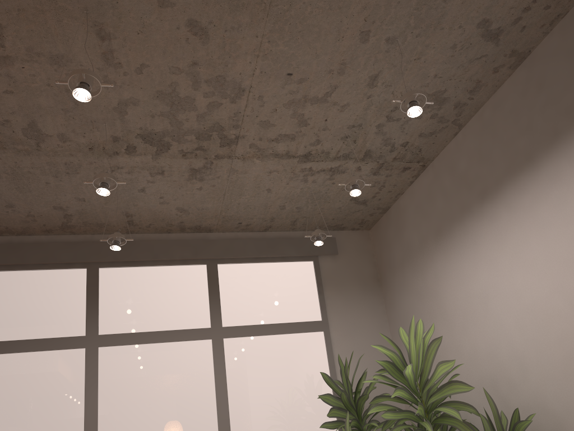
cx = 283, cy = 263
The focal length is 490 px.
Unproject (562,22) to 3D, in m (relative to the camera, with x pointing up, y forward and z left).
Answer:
(1.28, 2.62, -1.48)

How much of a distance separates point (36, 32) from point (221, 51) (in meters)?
0.87

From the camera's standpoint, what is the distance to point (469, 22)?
256cm

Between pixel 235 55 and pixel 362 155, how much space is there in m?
1.40

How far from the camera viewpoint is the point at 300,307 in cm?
455

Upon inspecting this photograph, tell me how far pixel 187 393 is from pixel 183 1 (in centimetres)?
291

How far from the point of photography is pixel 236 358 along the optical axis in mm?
4252

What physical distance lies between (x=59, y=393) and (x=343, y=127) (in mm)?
2923

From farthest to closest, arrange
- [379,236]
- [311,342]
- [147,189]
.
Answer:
[379,236], [311,342], [147,189]

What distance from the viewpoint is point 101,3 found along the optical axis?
219 centimetres

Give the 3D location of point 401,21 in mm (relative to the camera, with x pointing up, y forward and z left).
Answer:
(1223, 2497, -598)

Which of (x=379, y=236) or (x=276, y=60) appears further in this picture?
(x=379, y=236)

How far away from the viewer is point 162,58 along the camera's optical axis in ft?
8.34

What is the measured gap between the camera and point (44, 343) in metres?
3.94

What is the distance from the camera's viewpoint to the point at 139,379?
4.02 meters

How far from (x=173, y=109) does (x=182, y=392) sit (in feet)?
7.46

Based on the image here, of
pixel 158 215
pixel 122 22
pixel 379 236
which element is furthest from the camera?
pixel 379 236

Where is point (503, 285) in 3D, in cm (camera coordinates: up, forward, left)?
(-14, 313, -139)

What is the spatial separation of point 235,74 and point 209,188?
4.14ft

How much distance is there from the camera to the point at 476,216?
11.0 ft

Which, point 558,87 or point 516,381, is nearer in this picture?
point 558,87

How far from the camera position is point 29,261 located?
4113 mm

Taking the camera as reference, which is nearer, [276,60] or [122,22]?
[122,22]
